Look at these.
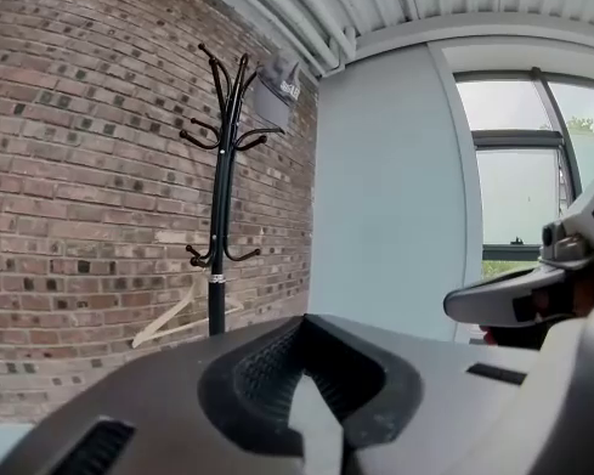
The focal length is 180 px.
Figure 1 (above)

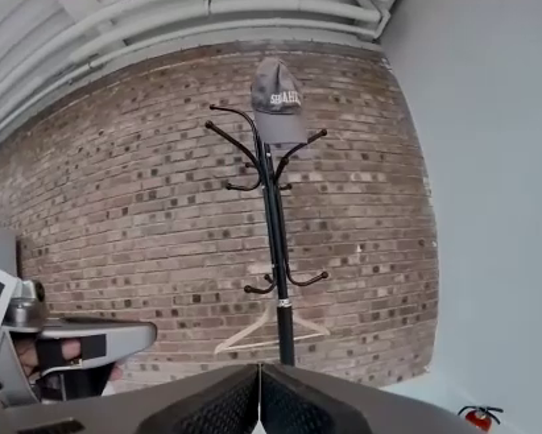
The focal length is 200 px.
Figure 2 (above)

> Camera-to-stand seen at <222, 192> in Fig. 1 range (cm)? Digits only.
50.7
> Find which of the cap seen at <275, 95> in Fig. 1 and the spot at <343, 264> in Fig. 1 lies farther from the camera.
spot at <343, 264> in Fig. 1
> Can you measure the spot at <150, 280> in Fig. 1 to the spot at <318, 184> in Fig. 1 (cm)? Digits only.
129.5
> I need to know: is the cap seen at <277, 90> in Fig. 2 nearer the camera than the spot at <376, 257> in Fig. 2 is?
yes
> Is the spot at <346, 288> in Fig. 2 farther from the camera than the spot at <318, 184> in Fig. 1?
no
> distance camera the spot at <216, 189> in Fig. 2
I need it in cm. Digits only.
95.4
